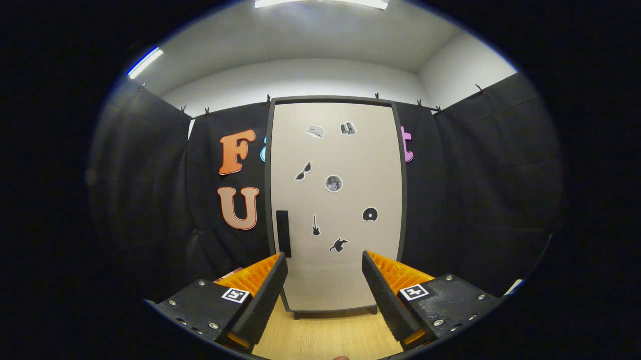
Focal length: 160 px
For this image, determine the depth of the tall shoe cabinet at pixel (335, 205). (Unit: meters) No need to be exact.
~0.41m
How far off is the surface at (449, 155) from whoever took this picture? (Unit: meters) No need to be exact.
~0.91m
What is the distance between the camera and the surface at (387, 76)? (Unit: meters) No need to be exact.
~1.11m
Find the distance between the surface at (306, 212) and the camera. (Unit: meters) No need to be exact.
~0.41m
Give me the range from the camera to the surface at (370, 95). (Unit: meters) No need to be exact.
~1.07m
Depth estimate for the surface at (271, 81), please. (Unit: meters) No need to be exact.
~1.00m
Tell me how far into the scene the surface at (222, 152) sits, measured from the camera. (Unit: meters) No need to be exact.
~0.87m
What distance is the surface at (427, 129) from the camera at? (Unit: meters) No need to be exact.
~1.04m
